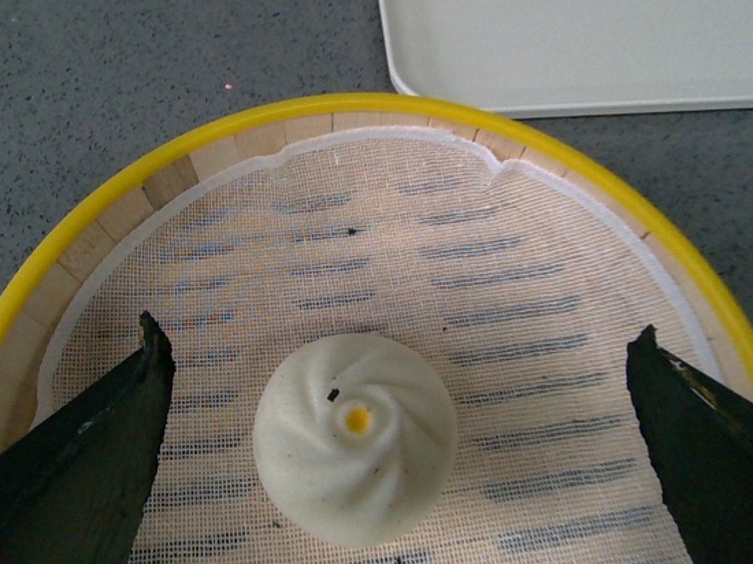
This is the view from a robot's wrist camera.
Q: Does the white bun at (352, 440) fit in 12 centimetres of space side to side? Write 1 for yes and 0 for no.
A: 1
